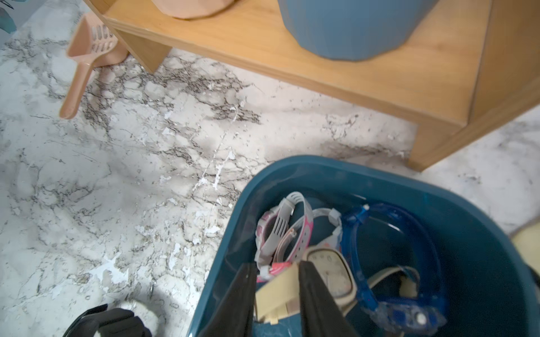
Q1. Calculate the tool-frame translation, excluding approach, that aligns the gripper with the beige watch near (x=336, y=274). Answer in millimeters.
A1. Shift 44 mm to the right and 32 mm down.

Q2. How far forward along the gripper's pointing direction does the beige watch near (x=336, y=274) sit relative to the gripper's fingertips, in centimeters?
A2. 2.3 cm or so.

